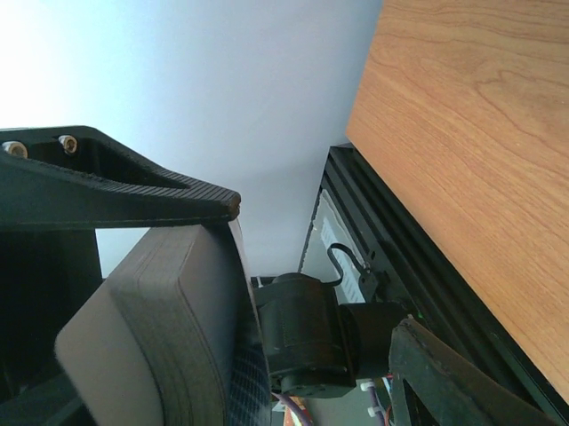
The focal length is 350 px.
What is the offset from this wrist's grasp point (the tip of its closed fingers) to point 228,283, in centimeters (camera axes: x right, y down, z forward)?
(-1.6, -1.5, -0.5)

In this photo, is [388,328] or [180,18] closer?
[388,328]

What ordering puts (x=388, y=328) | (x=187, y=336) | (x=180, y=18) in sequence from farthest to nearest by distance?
1. (x=180, y=18)
2. (x=388, y=328)
3. (x=187, y=336)

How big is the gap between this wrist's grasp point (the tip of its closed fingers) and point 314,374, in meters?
0.166

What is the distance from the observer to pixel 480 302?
24.4cm

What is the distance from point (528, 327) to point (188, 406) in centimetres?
21.1

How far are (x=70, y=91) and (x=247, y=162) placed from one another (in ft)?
0.797

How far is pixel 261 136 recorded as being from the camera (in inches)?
19.77

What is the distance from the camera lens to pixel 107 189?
9.0 centimetres

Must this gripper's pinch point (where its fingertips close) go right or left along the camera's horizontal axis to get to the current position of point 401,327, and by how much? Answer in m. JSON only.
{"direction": "right", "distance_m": 0.028}

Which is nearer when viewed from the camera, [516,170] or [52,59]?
[516,170]

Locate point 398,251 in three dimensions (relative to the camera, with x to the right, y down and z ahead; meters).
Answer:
(0.111, 0.038, 0.338)

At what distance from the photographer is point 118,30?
0.397m

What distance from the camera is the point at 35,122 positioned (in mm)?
443

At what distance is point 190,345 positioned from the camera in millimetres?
65

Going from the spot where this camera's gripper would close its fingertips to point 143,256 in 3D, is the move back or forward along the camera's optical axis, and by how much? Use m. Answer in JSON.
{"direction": "back", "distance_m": 0.022}

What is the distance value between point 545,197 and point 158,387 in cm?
21.7

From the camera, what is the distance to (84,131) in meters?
0.123

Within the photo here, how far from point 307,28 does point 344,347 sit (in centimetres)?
36.8

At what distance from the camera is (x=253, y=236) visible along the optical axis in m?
0.617

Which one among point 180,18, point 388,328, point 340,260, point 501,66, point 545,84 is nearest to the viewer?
point 545,84

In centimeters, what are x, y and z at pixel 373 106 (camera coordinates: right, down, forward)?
(10.0, -11.9, 39.2)

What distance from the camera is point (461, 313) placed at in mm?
261

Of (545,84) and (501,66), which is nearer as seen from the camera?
(545,84)

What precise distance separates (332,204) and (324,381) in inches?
12.00

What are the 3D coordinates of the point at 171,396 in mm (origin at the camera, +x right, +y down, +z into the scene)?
(-22, 36, 68)
